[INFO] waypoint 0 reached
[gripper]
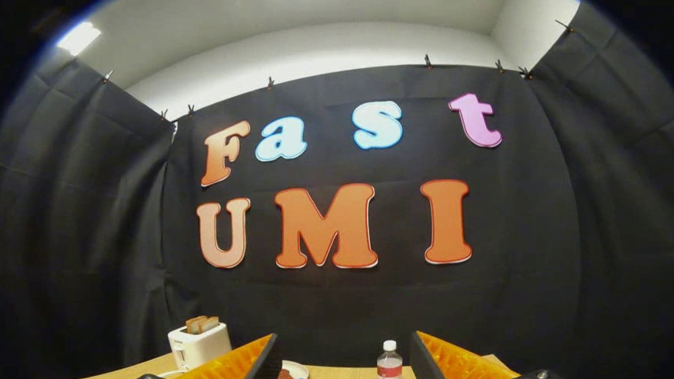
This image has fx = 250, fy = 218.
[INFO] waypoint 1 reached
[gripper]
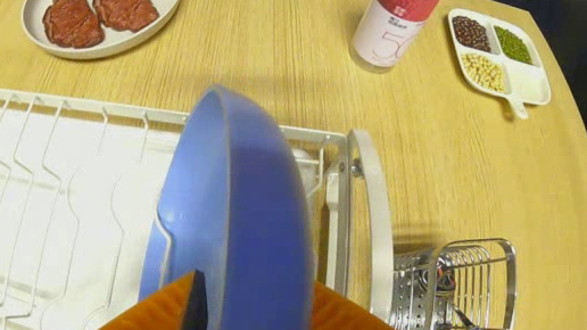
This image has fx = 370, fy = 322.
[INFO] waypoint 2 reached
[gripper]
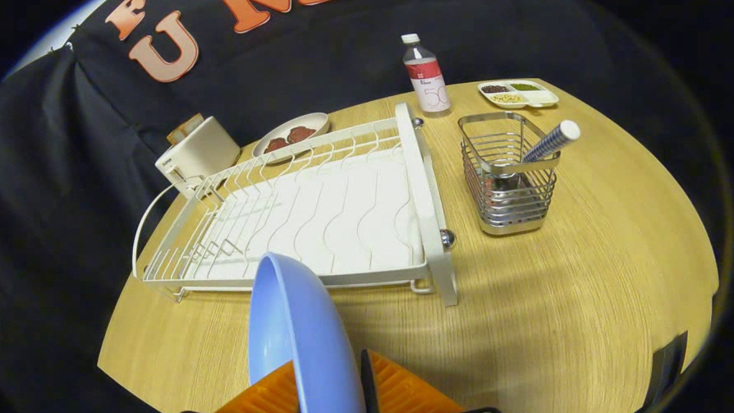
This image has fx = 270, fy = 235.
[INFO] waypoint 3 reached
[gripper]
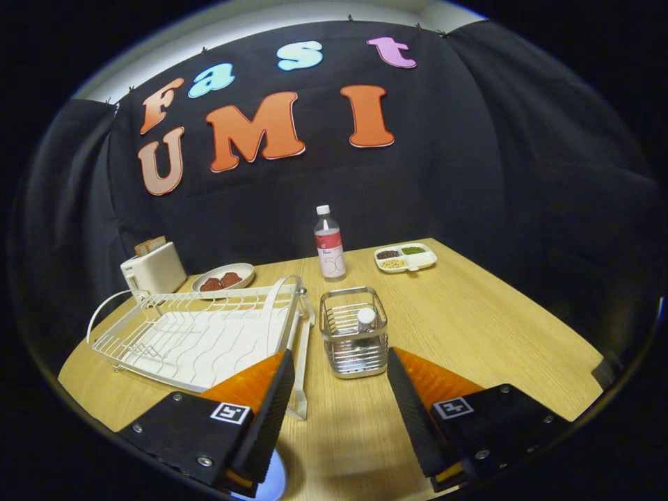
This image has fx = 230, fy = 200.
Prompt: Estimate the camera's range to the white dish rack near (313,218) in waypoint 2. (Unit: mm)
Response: 346 mm

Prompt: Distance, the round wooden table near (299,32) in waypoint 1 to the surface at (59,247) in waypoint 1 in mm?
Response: 345 mm

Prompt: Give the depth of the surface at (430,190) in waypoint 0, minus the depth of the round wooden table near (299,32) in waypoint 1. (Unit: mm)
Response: 365 mm

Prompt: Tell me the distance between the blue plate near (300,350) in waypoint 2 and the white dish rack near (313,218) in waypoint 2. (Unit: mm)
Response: 271 mm

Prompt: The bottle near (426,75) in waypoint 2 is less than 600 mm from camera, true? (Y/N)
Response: Y

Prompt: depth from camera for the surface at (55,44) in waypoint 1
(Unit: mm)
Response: 317 mm

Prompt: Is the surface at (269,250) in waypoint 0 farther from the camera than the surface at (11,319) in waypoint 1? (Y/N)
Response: Y

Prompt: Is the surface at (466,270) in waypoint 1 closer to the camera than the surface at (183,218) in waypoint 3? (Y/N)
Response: Y

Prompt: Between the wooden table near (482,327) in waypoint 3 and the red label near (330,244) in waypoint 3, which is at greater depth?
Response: the red label

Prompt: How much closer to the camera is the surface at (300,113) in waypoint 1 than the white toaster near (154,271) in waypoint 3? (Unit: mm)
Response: 152 mm

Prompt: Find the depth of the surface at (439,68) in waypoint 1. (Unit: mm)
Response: 399 mm

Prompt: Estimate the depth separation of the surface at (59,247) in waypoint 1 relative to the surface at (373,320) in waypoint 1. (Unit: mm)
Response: 149 mm

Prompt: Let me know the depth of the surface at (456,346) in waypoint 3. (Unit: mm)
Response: 250 mm

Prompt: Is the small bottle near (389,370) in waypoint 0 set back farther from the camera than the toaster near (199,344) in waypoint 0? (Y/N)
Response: N

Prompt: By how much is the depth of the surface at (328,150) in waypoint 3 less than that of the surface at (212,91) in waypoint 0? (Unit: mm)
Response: 535 mm

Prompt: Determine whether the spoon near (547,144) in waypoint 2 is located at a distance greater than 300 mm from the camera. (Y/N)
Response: N

